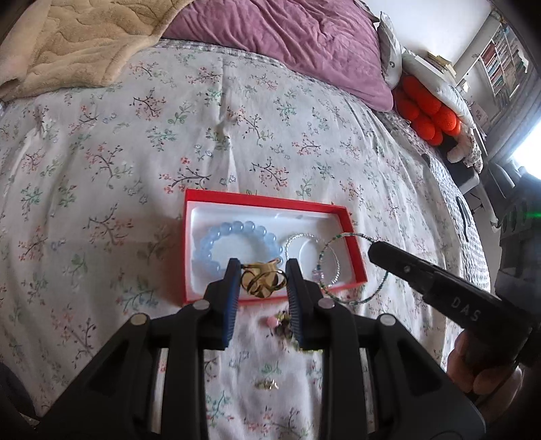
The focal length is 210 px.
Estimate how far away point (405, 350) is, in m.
0.048
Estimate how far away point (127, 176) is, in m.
0.195
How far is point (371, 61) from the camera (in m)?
0.523
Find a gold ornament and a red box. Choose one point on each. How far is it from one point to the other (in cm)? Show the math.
Gold ornament: pixel (261, 284), depth ~ 11.4 cm
Red box: pixel (264, 199), depth ~ 19.3 cm
Offset across the image ~ 5.4 cm
Depth offset = 19.3 - 11.4 = 7.9 cm
Total distance = sqrt(offset across the image**2 + depth offset**2) = sqrt(5.4**2 + 7.9**2) = 9.6 cm
